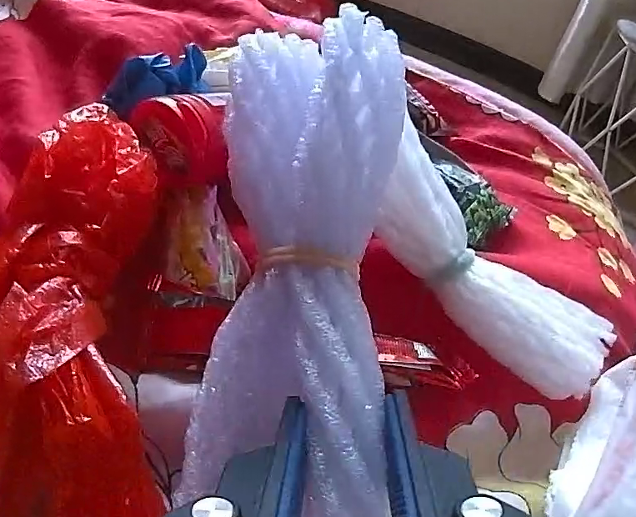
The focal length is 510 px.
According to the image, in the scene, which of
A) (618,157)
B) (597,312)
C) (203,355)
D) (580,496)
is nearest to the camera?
(580,496)

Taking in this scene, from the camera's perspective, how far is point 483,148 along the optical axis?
0.285 metres

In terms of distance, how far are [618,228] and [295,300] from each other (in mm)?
250

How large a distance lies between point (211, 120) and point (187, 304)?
0.205ft

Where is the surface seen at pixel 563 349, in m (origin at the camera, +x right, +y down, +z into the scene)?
(0.082, 0.030, 0.157)

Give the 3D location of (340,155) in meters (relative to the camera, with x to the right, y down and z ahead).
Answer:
(0.005, -0.025, 0.124)

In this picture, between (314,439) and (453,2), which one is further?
(453,2)

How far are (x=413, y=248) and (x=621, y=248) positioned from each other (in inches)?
6.75

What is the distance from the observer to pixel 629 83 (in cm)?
96.2

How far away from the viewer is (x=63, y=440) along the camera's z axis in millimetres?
91

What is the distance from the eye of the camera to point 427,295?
0.599ft

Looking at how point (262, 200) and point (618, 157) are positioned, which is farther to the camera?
point (618, 157)

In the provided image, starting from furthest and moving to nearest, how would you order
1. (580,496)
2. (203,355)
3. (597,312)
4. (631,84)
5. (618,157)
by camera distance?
1. (618,157)
2. (631,84)
3. (597,312)
4. (203,355)
5. (580,496)

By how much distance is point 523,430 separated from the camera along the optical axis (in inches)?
6.63

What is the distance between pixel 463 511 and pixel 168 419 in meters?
0.092

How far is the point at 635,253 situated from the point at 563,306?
0.537 feet

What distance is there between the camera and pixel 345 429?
0.105 m

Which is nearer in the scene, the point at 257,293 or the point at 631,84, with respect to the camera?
the point at 257,293

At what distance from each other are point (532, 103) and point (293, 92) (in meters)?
1.422

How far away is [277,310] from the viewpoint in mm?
118

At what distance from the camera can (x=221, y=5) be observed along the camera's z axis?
0.318 metres

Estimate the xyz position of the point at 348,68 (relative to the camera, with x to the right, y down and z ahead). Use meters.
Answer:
(0.007, -0.049, 0.126)

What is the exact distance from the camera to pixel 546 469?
0.168 metres
